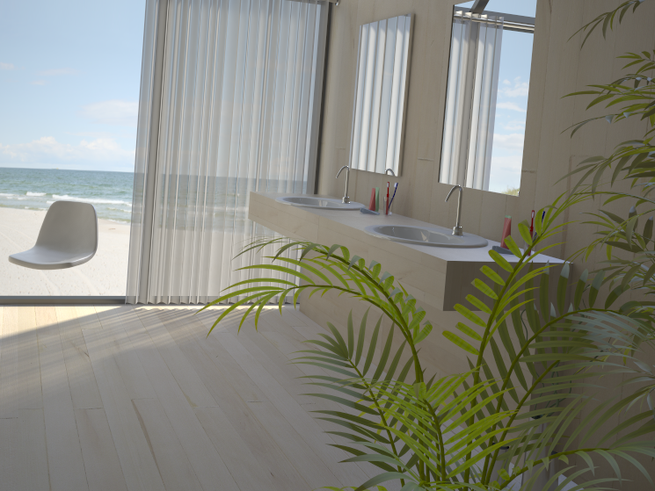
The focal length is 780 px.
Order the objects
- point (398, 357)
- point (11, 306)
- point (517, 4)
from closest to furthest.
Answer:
point (398, 357)
point (517, 4)
point (11, 306)

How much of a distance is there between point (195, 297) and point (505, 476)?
3.74 meters

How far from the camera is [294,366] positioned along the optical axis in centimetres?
398

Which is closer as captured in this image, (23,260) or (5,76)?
(23,260)

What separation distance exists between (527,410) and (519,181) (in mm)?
907

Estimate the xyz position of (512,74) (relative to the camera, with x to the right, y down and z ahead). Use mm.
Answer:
(780, -724, 3276)

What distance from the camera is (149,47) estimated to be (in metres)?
4.61

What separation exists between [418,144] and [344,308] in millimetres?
1079

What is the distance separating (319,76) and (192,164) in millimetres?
1016

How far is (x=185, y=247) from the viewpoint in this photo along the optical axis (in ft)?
16.2

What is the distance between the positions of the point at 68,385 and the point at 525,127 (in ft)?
7.33

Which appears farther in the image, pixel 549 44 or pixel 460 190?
pixel 460 190

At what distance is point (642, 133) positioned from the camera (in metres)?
2.61

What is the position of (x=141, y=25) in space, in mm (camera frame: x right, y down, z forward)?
(-3527, -4166, 14264)

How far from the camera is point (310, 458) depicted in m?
2.92

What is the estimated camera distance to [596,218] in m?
2.82

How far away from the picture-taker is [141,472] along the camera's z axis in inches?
105

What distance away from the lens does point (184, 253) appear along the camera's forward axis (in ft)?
16.2

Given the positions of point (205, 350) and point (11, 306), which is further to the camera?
point (11, 306)

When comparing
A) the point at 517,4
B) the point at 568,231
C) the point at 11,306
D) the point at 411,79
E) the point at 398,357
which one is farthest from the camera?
the point at 11,306

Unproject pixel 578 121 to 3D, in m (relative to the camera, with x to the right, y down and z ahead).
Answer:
(0.93, -0.46, 2.90)

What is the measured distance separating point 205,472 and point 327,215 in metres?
1.52

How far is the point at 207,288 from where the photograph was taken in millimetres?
4985
